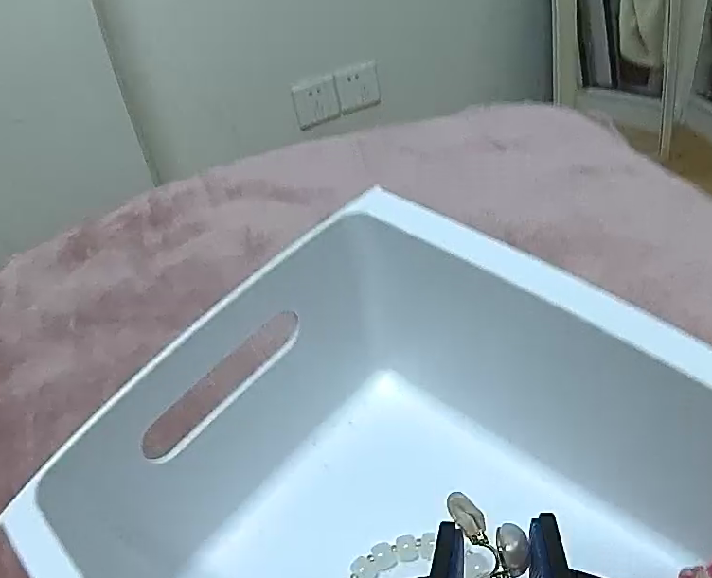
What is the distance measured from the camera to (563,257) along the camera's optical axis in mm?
295

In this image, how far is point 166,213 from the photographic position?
40.5 centimetres

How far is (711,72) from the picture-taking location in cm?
135.7

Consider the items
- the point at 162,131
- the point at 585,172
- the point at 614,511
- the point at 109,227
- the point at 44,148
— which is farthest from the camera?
the point at 162,131

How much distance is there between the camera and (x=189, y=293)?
33.5 centimetres

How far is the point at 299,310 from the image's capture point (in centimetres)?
22.5

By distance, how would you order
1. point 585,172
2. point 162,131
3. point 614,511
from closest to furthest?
point 614,511 < point 585,172 < point 162,131

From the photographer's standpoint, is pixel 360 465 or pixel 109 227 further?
pixel 109 227

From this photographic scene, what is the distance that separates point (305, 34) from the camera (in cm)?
102.3

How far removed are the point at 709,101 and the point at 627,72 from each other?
0.377 meters

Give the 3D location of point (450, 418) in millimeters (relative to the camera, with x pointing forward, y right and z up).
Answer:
(258, 43, -59)

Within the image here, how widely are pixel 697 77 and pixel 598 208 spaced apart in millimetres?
1446

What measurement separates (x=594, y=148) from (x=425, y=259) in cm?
24.3

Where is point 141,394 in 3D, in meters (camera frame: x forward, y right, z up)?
(0.182, -0.072, -0.032)

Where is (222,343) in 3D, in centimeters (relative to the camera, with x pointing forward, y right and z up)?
(20.0, -4.7, -1.8)

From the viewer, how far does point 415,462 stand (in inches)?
9.74

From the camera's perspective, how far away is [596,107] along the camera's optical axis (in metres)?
1.703

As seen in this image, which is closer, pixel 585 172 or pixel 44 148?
pixel 585 172

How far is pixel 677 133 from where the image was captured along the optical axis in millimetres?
1471

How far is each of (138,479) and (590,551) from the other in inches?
6.98

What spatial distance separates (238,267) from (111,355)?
9.0 cm

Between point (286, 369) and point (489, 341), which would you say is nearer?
point (489, 341)

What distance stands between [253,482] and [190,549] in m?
0.041
